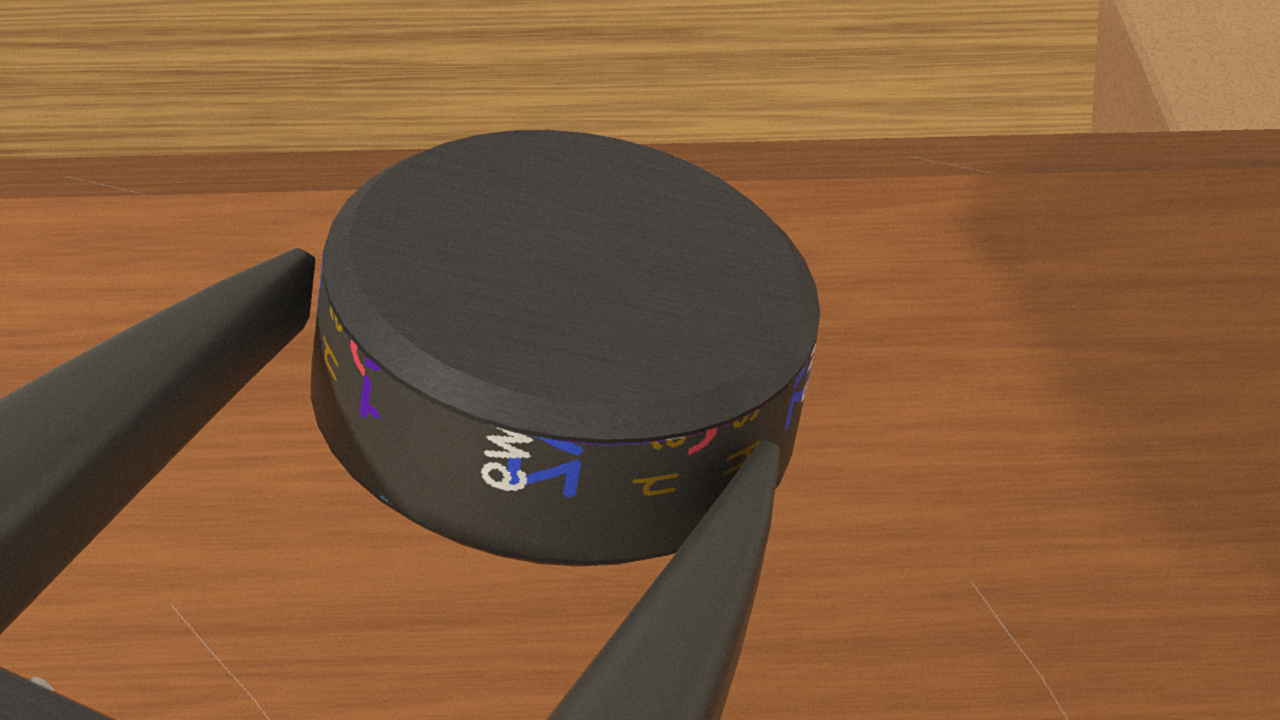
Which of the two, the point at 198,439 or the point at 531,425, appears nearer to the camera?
the point at 531,425

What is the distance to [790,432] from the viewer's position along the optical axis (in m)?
0.597

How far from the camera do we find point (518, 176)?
2.009ft

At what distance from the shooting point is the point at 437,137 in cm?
337.6

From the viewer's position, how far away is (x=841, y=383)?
30.37 inches

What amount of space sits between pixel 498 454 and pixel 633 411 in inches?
0.90

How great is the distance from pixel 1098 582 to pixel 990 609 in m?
0.025

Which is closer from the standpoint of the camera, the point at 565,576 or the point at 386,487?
the point at 386,487

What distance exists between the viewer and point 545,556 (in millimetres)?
580

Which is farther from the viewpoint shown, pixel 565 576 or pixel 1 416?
pixel 565 576

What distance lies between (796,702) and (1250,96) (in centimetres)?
112.1

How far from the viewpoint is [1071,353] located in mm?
770

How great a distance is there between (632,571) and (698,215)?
0.195 metres

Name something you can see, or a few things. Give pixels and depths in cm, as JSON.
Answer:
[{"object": "can", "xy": [557, 343], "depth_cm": 57.6}]

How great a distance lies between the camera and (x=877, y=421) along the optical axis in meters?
0.776

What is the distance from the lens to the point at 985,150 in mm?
760

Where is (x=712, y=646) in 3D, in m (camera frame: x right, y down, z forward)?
(0.011, 0.043, 0.533)

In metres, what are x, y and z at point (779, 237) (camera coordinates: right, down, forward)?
(0.024, -0.021, 0.609)
